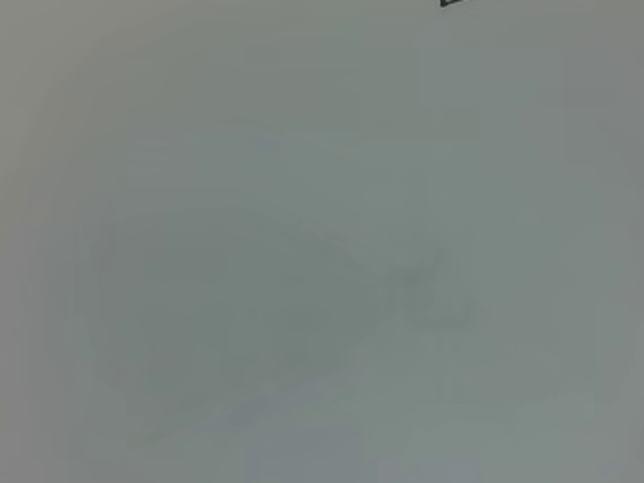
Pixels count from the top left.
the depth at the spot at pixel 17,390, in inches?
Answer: Maybe 15.5 inches.
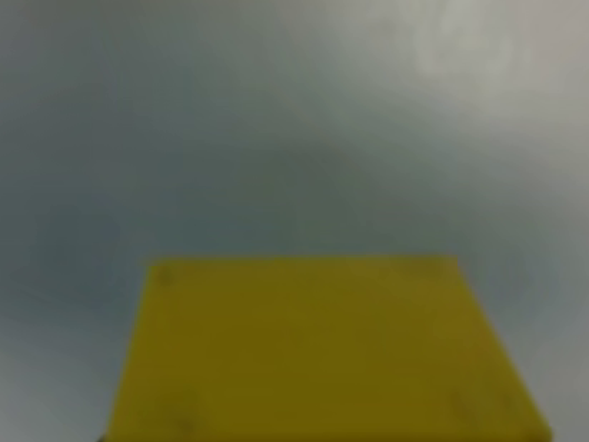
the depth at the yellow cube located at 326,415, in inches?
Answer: Maybe 3.3 inches.
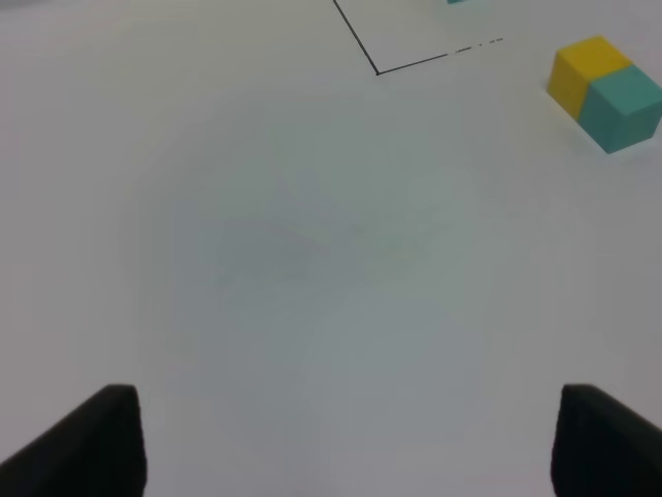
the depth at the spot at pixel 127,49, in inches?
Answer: Maybe 20.9 inches.
